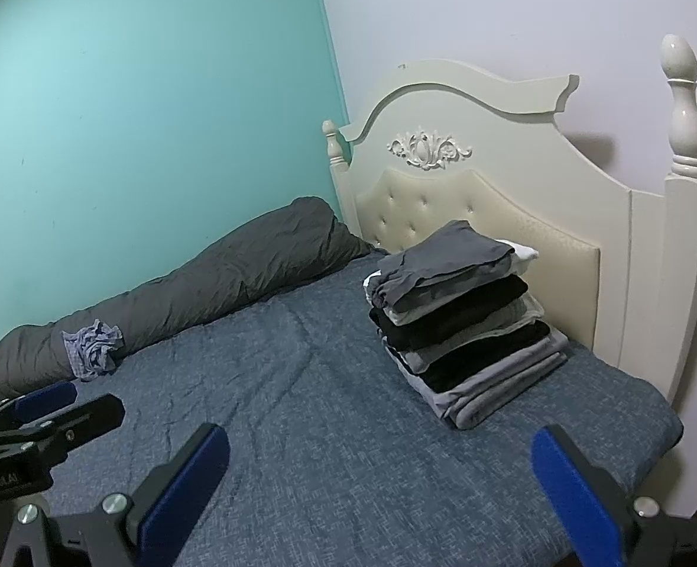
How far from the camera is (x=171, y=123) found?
1317mm

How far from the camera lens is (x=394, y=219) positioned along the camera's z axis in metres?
1.213

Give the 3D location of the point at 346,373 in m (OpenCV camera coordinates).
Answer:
(-0.007, 0.202, 0.812)

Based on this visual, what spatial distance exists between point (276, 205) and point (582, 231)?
1276 millimetres

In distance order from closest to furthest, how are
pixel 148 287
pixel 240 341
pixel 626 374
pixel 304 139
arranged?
pixel 626 374
pixel 240 341
pixel 148 287
pixel 304 139

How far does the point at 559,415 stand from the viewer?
19.13 inches

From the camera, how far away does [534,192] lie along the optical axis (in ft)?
2.104

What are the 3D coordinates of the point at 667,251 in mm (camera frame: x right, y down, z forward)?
(470, -64, 391)

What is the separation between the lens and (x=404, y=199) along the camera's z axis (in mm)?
1106

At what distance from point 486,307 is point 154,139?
4.781ft

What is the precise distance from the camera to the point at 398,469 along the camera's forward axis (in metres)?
0.519

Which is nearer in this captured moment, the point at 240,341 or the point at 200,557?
the point at 200,557

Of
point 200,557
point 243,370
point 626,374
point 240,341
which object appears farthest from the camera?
point 240,341

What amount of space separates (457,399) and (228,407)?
53.7cm

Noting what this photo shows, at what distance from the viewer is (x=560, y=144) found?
534 millimetres

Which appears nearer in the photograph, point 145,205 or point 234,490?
point 234,490

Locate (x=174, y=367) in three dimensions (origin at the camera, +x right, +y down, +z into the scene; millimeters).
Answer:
(-559, 250, 1046)

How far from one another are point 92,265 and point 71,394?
1.447 meters

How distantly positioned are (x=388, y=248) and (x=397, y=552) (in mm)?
1077

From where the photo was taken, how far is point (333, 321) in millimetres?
1063

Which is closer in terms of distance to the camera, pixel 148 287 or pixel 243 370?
pixel 243 370

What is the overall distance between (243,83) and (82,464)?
1501 millimetres

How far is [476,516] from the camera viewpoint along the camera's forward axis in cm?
39.1
